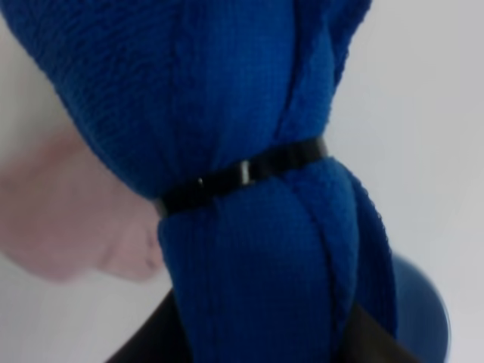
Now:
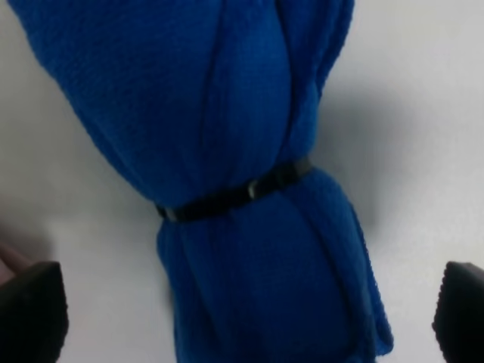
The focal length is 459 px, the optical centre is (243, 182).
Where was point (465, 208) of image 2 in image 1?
out of view
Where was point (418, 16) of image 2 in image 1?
out of view
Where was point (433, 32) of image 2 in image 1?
out of view
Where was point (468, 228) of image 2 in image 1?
out of view
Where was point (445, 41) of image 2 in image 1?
out of view
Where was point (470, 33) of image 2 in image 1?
out of view
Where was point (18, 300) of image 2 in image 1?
on the gripper
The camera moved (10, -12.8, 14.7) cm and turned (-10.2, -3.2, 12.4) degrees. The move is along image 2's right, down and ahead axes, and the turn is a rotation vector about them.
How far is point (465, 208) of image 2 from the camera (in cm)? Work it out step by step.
Match in image 1: out of view, so can't triangulate
Estimated depth ≈ 14.2 cm
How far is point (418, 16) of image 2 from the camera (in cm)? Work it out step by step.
Match in image 1: out of view, so can't triangulate
Estimated depth ≈ 13.4 cm
